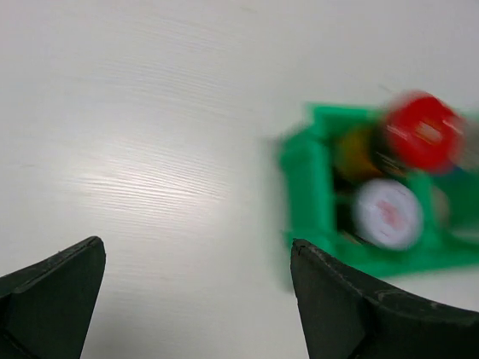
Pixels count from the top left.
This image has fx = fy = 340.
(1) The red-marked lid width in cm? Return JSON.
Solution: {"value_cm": 6.5}
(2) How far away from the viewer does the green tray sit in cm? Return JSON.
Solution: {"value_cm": 31.7}
